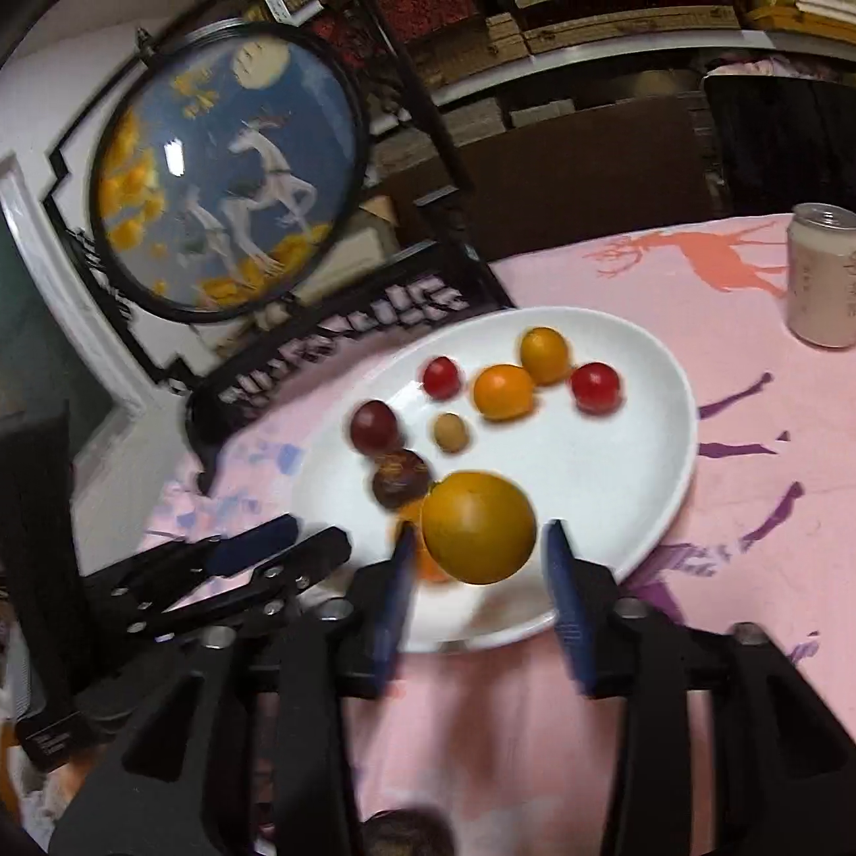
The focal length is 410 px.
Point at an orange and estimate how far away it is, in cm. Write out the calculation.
Position in the image: (503, 390)
Endpoints: (472, 392), (533, 392)
Apparent size = 533 − 472 = 61 px
Actual size ≈ 3.8 cm
Distance from the camera = focal length × actual size / apparent size = 410 × 3.8 / 61 = 25.5 cm
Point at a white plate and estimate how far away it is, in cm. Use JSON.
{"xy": [613, 477], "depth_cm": 20.3}
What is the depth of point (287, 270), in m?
0.330
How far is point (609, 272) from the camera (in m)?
0.370
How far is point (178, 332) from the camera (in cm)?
103.8
